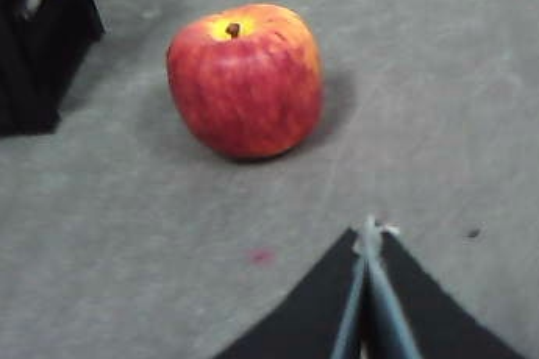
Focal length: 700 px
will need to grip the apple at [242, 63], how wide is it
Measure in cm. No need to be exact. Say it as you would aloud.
seven centimetres
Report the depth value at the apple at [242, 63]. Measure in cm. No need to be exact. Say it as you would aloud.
thirty-one centimetres
